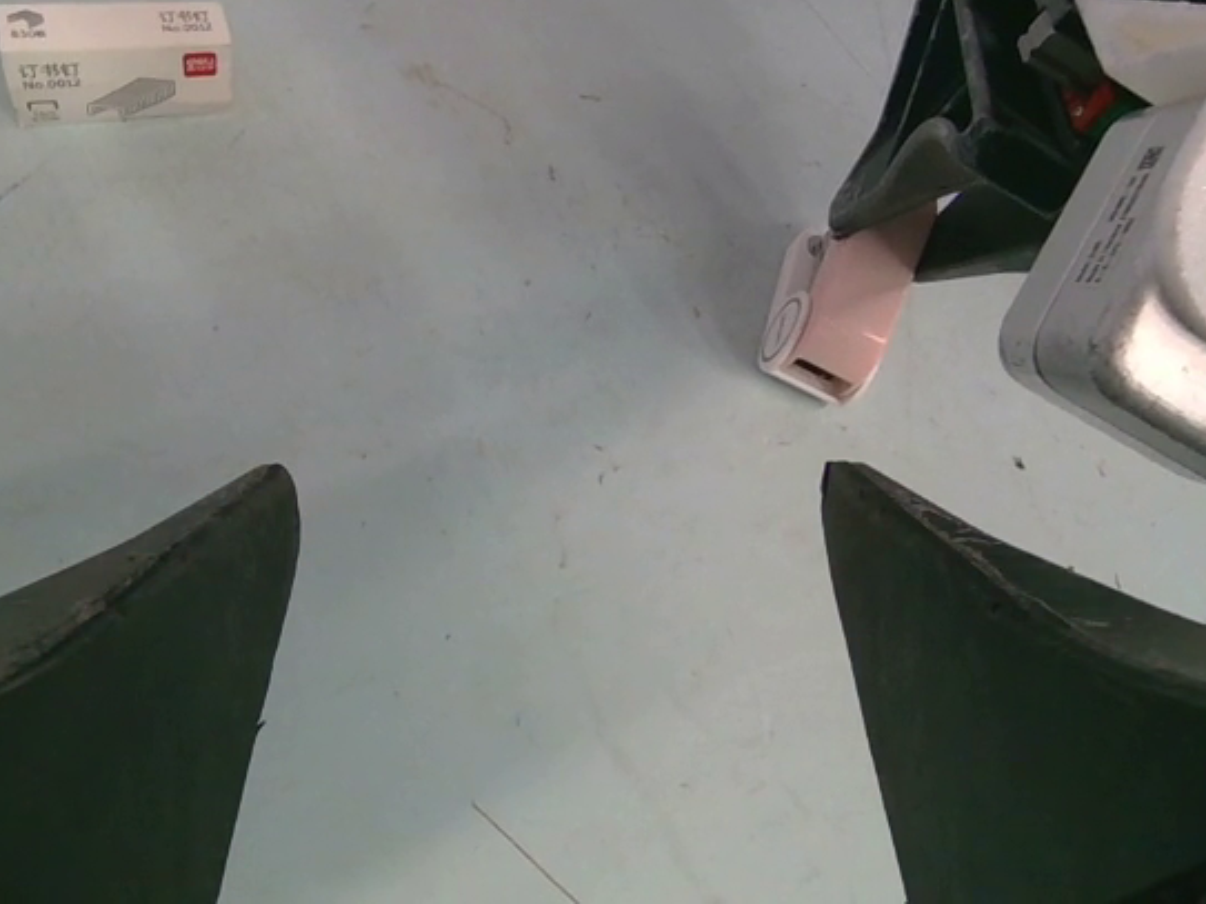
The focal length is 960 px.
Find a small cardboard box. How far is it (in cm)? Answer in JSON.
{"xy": [103, 61], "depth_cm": 23.8}
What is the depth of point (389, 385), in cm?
24.9
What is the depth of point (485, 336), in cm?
26.5
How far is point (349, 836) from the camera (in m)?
0.201
